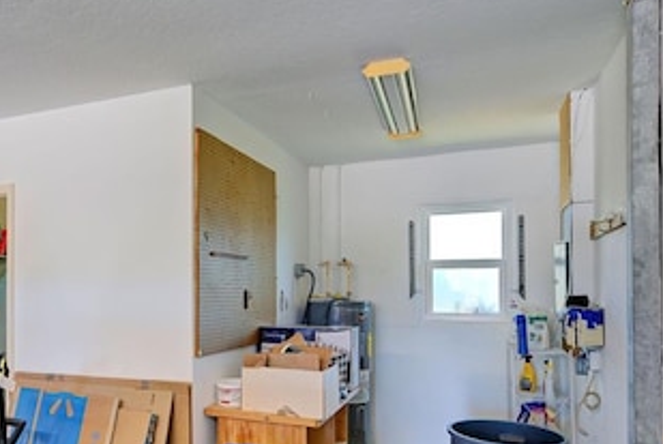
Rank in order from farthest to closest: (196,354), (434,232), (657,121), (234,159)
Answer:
(434,232) → (234,159) → (196,354) → (657,121)

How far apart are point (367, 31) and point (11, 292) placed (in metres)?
2.57

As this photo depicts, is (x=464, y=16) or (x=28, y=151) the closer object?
(x=464, y=16)

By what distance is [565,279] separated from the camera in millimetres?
3646

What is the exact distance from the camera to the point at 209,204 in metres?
3.14

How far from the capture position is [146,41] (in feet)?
7.92

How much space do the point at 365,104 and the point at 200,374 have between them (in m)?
1.92

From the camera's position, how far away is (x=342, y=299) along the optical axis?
488cm

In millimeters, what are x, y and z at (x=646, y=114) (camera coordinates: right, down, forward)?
(1033, -350, 2258)

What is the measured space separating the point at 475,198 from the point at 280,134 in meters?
1.72

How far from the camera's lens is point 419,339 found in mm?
4836

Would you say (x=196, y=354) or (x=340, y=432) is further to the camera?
(x=340, y=432)

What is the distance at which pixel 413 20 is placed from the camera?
2522mm

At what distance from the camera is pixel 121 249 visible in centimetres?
302

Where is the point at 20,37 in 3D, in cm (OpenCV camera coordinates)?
(-138, -82, 224)

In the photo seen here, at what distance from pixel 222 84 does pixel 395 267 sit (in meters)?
2.48

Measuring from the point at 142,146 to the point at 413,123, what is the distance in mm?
1851

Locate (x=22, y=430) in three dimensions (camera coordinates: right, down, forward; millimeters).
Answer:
(-1703, 1150, 2628)

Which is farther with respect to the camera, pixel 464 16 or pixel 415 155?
pixel 415 155

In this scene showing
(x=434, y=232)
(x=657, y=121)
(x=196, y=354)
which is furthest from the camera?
(x=434, y=232)

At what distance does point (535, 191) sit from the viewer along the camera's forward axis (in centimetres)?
478

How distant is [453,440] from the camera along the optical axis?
2989 mm

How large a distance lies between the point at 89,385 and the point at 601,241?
2.83 meters
